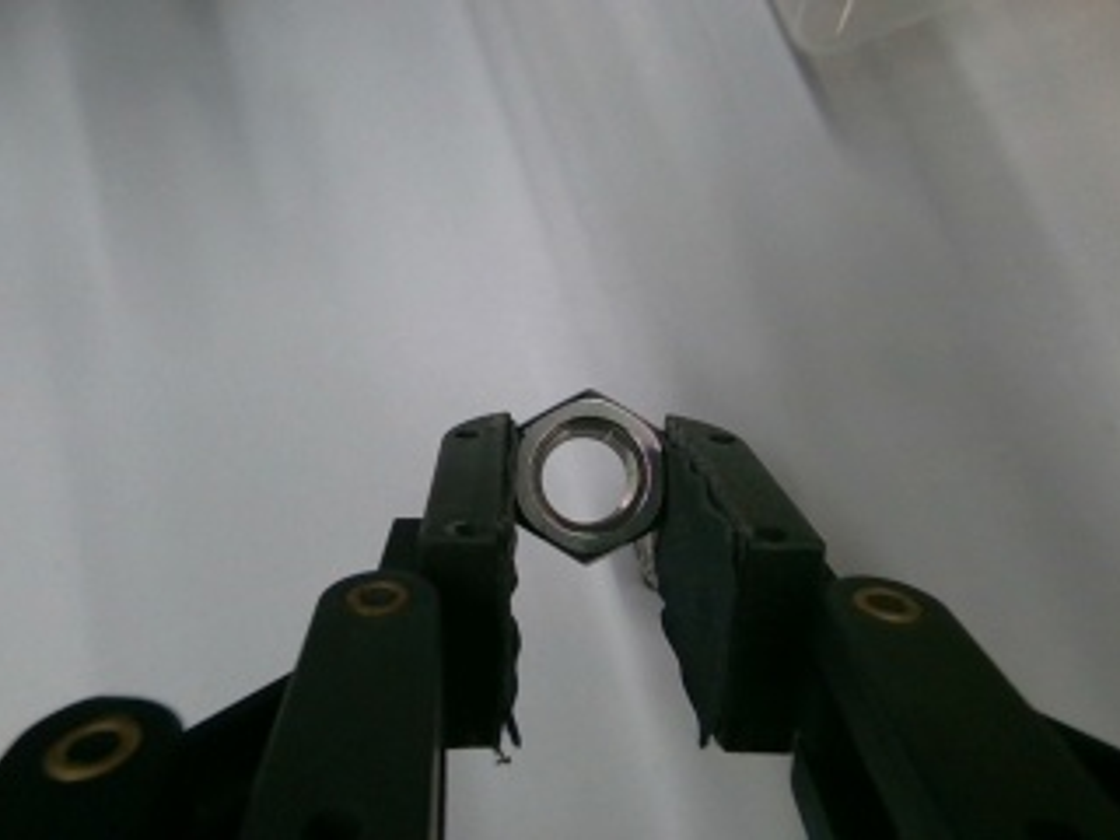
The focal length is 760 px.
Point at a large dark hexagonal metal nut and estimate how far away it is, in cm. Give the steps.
Location: (589, 418)
Edge pixels: (589, 393), (589, 561)
Size in the image = 561 − 393 = 168 px
True size ≈ 2.1 cm
Distance = focal length × true size / size in the image = 760 × 2.1 / 168 = 9.5 cm
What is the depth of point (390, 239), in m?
0.17
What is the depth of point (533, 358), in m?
0.17
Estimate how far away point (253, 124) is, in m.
0.19
